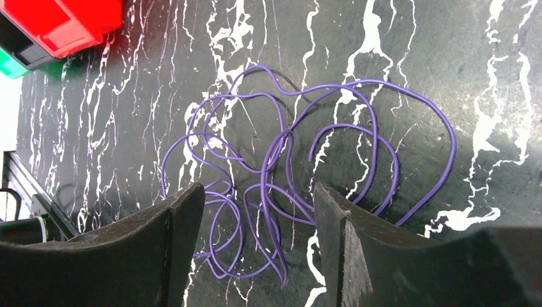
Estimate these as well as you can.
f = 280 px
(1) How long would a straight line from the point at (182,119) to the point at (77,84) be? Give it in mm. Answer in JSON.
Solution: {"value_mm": 252}
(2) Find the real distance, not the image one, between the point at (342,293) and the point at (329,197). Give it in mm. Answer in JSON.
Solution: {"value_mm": 38}
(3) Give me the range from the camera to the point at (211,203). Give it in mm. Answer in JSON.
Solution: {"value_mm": 218}
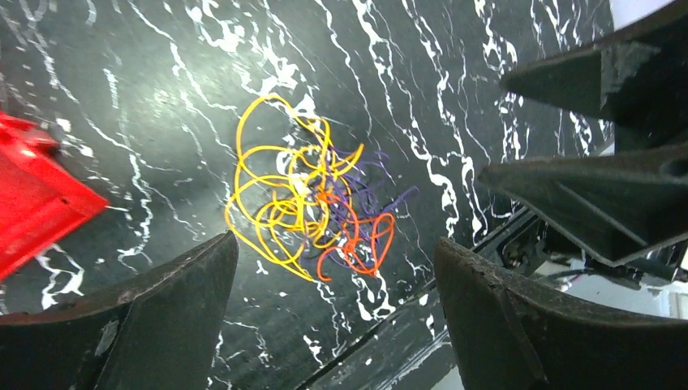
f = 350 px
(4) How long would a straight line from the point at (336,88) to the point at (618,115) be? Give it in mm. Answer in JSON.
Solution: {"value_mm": 216}
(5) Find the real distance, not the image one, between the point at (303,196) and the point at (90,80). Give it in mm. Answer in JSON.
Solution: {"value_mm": 185}
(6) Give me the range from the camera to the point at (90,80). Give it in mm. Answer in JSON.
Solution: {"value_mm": 246}
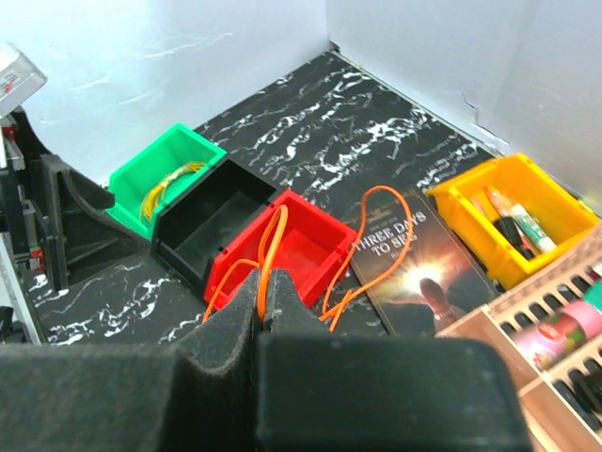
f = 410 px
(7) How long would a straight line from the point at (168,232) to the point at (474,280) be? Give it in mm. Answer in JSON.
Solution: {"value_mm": 424}
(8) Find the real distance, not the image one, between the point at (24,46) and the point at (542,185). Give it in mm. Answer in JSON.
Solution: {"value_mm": 731}
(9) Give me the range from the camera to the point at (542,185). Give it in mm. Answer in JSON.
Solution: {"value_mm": 538}
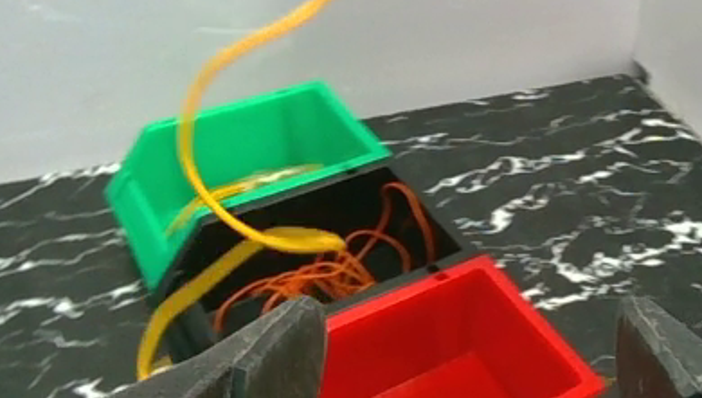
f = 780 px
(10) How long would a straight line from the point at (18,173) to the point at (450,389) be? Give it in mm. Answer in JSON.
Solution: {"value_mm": 421}
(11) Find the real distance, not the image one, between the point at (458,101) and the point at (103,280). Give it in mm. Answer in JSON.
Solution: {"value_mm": 365}
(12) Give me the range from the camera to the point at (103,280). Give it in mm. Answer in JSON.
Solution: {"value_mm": 602}
